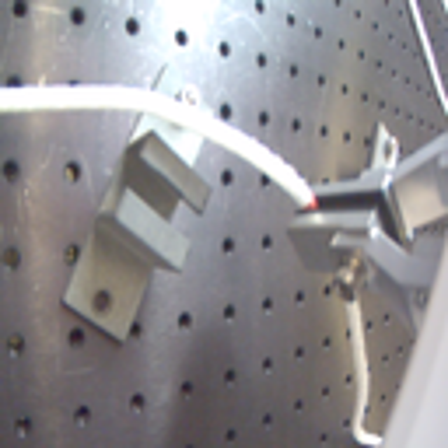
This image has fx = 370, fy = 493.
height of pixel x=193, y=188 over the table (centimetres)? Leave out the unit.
2.8
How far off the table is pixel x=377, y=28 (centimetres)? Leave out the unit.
0.0
